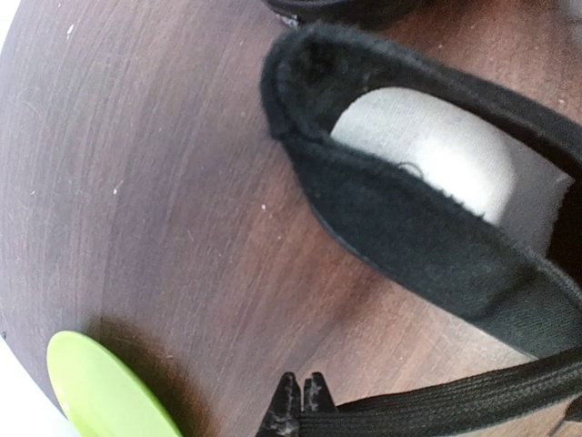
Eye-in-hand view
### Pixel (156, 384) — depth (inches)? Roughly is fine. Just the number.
6

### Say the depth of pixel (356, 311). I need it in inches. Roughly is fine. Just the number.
5

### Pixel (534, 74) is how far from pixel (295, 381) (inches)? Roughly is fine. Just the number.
6

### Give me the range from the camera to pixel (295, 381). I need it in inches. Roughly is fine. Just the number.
3

